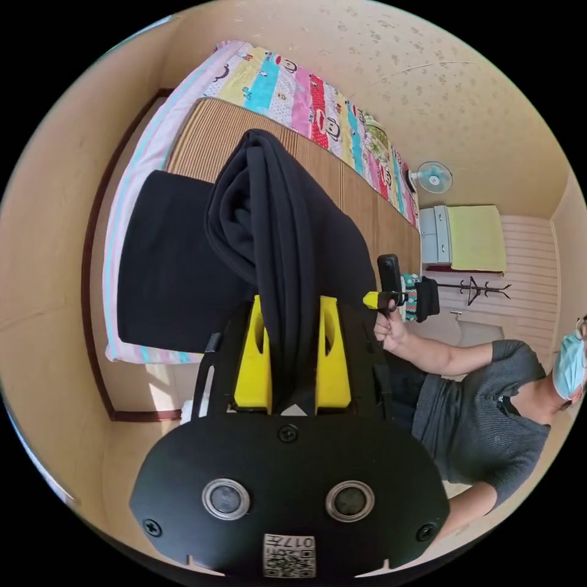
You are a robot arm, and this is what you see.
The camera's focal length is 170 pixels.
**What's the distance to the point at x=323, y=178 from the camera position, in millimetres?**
642

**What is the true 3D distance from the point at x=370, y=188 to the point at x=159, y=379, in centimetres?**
173.7

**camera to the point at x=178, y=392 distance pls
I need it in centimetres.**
86.1

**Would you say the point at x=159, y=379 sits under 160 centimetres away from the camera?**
yep

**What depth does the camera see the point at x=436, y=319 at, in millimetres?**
2309

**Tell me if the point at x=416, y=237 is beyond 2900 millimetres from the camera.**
nope

